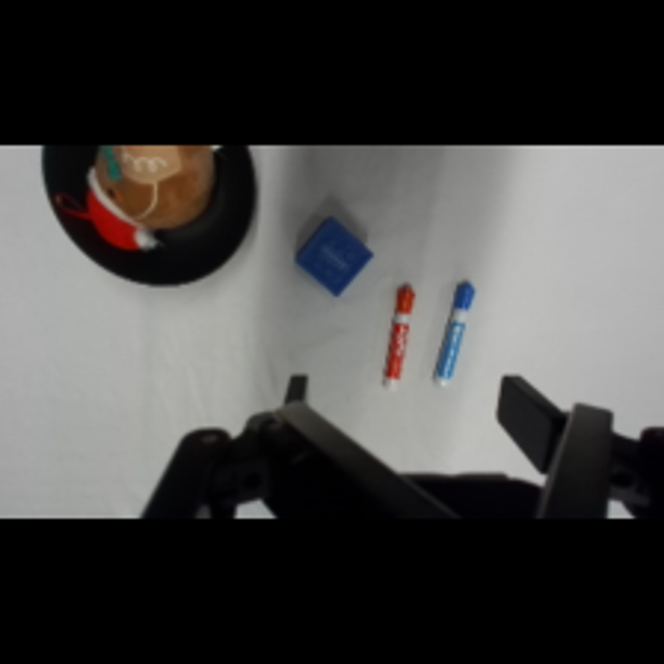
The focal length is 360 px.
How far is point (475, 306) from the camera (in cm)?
43.1
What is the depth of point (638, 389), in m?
0.48
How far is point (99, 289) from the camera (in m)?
0.39
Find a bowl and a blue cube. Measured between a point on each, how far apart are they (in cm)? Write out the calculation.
Bowl: at (164, 262), depth ≈ 35.5 cm
Blue cube: at (333, 256), depth ≈ 35.1 cm
Offset across the image ≈ 16.7 cm
Depth offset = 35.5 − 35.1 = 0.4 cm
Distance = √(offset across the image² + depth offset²) = √(16.7² + 0.4²) = 16.7 cm
